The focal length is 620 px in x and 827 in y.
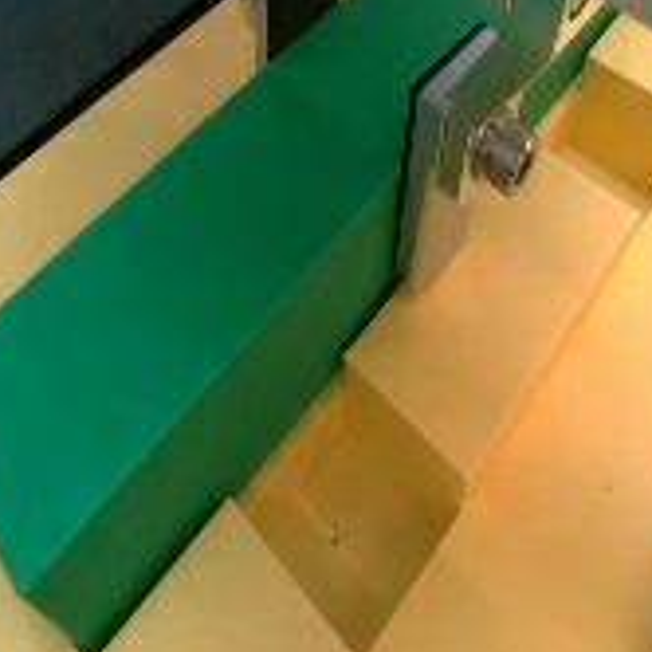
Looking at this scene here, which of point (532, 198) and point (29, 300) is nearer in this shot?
point (29, 300)

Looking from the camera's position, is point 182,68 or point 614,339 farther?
point 182,68

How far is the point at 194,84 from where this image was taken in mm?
177

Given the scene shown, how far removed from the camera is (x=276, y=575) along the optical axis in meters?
0.11

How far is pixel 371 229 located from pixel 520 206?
48mm

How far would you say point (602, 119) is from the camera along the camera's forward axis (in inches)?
7.05

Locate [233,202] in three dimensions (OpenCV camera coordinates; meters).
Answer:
(-0.017, -0.017, 0.114)

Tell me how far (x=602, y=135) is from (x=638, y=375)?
0.07 m

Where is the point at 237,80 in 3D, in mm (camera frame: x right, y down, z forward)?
(-26, -54, 177)

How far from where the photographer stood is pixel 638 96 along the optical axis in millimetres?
169

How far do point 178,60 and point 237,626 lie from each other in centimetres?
12.6

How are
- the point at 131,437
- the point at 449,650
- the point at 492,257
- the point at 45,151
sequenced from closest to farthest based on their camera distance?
the point at 131,437, the point at 449,650, the point at 492,257, the point at 45,151

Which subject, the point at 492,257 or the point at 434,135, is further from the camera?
the point at 492,257

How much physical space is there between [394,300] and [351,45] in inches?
1.72

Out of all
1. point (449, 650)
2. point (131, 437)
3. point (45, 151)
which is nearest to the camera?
point (131, 437)

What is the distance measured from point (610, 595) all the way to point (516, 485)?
23 millimetres

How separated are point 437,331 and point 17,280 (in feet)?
0.33

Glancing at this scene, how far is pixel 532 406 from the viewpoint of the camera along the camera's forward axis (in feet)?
0.45

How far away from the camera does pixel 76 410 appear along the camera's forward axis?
9.6cm

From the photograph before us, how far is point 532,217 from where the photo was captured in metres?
0.15

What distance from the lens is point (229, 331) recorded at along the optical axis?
4.02 inches

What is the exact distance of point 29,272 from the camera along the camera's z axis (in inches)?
5.89

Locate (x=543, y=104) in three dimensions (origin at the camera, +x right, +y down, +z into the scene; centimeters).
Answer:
(6.1, -4.7, 17.1)
